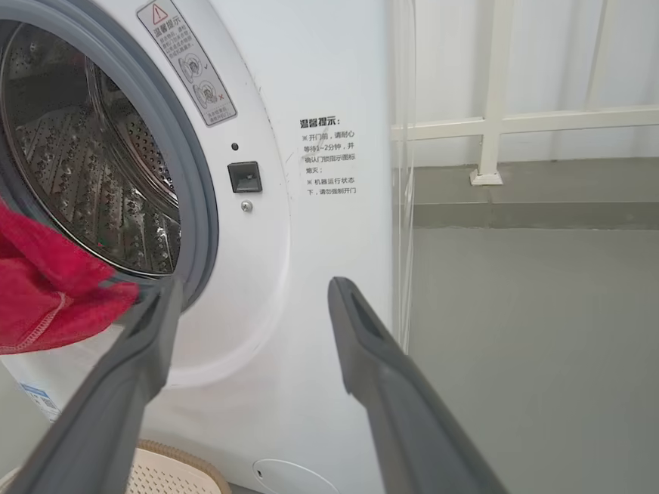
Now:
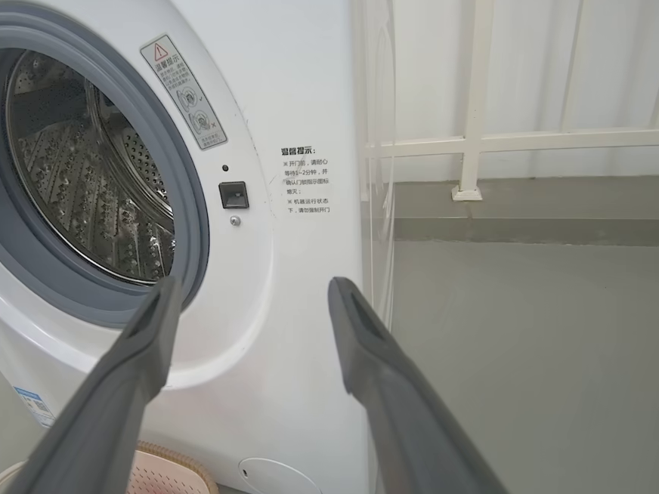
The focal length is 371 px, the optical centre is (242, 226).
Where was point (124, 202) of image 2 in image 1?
[129, 192]
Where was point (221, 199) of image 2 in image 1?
[231, 181]
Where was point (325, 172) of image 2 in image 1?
[351, 146]
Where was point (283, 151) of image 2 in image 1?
[301, 123]
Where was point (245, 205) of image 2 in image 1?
[257, 189]
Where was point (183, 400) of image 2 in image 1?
[192, 399]
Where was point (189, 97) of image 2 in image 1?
[193, 65]
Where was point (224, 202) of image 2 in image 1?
[234, 185]
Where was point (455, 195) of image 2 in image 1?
[473, 179]
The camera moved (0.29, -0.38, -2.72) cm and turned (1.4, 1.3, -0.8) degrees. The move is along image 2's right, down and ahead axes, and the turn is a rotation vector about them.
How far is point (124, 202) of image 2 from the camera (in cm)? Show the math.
Same point in image 1: (129, 192)
Lens distortion: small
Corrected for the turn = (129, 192) rotated by (-1.4, -1.3, 0.8) degrees = (120, 199)
Shift in x = 120 − 124 = -4 px, too small to triangulate
Depth by eye ≈ 67.3 cm
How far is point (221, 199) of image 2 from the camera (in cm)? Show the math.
Same point in image 1: (231, 181)
Lens distortion: small
Corrected for the turn = (231, 181) rotated by (-1.4, -1.3, 0.8) degrees = (223, 190)
Shift in y = 190 − 199 = -9 px, too small to triangulate
Depth by eye ≈ 27.7 cm
